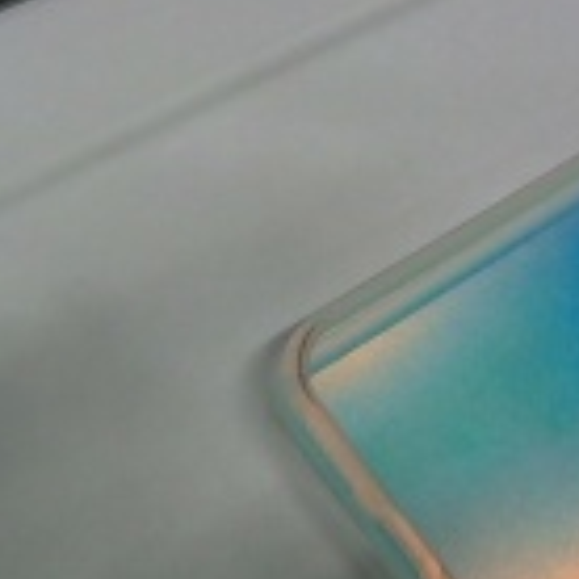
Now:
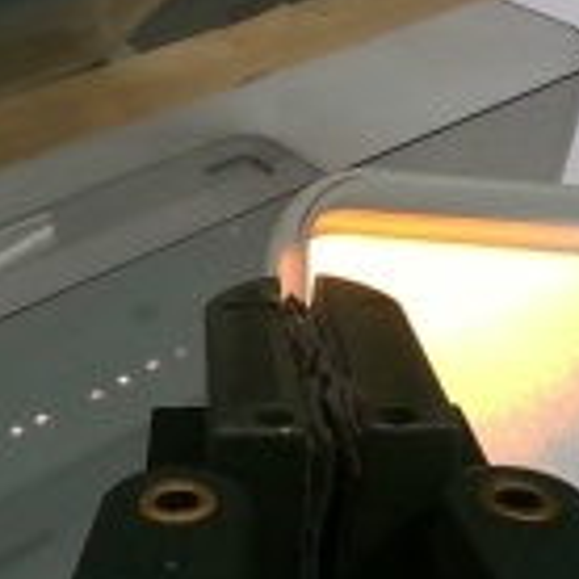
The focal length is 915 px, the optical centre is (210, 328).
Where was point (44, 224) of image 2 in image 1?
out of view
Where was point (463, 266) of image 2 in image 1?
out of view
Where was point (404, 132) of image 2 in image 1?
out of view
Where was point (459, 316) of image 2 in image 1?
out of view
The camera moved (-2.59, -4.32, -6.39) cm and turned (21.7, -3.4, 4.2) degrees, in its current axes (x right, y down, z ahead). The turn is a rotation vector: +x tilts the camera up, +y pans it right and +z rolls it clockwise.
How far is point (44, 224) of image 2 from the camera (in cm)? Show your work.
Match in image 1: out of view, so can't triangulate
Depth: about 36.5 cm
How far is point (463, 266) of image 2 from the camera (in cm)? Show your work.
Match in image 1: out of view, so can't triangulate
Depth: about 10.5 cm
